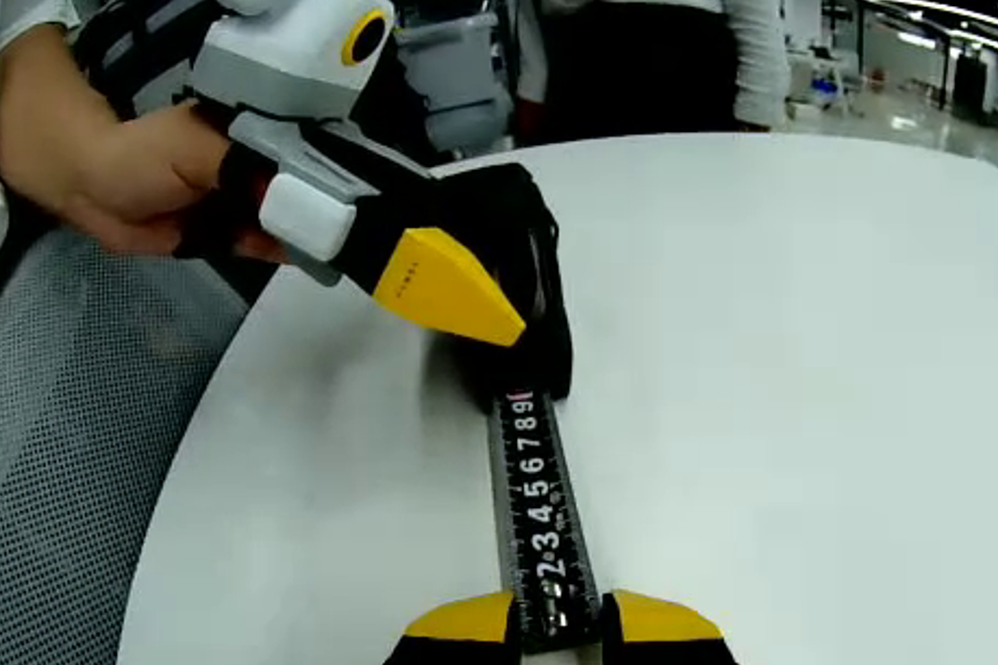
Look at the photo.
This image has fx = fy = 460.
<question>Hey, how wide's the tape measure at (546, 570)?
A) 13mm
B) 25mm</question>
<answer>B</answer>
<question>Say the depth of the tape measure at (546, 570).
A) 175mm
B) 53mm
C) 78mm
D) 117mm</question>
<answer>D</answer>
